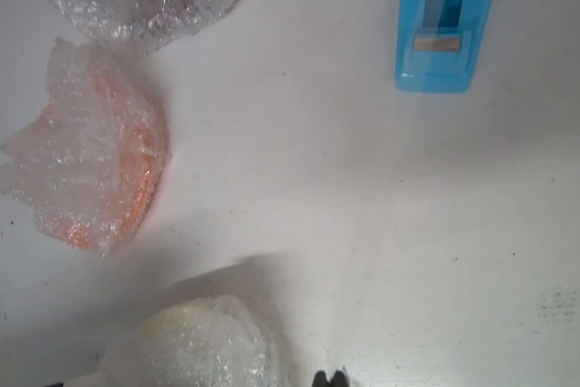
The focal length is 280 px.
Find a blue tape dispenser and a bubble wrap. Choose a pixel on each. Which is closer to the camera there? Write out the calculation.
Blue tape dispenser: pixel (444, 13), depth ≈ 16.9 cm
Bubble wrap: pixel (89, 157), depth ≈ 23.2 cm
Compare the depths: 16.9 < 23.2
Closer: blue tape dispenser
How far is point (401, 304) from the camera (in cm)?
20.6
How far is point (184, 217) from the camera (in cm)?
26.2
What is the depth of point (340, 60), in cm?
21.5
